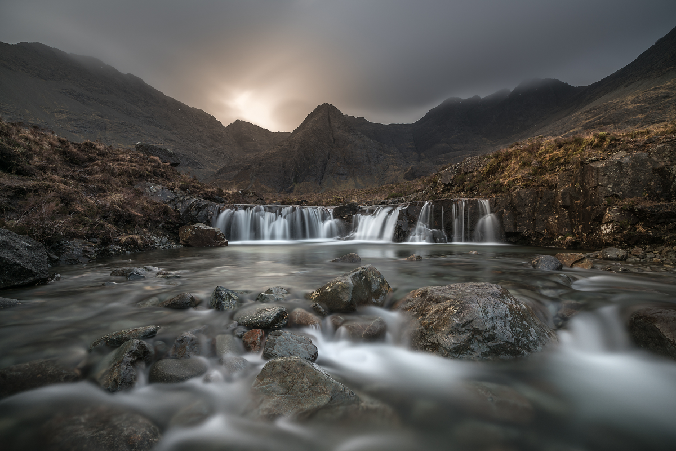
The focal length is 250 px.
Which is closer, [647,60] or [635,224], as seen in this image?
[635,224]

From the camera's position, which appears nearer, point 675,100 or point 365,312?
point 365,312

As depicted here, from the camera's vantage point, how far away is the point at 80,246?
25.6 feet

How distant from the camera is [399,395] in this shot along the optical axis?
2252mm

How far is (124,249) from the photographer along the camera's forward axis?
372 inches

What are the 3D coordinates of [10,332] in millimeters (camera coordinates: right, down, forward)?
(-3756, 1226, 2914)

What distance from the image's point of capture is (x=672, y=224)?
20.3ft

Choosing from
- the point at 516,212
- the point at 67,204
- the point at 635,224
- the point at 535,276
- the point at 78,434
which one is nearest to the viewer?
the point at 78,434

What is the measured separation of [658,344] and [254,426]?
390 centimetres

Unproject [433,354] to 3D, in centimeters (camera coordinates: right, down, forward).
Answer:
(102, 138, 272)

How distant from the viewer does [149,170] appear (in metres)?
15.6

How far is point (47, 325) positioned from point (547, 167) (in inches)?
613

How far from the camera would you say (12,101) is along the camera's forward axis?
63.6 metres

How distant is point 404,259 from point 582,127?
67.2 meters

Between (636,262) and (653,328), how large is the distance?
5.08 meters

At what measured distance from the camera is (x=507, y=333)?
2.65 meters

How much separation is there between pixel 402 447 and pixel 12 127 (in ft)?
61.3

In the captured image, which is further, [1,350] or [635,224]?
[635,224]

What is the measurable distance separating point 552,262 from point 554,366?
4.28 m

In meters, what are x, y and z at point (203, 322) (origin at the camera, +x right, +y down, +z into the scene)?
(-1.77, 1.28, 3.34)

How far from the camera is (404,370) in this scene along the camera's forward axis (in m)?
2.62

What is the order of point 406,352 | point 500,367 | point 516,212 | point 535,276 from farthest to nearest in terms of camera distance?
1. point 516,212
2. point 535,276
3. point 406,352
4. point 500,367

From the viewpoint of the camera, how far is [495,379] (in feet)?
7.62
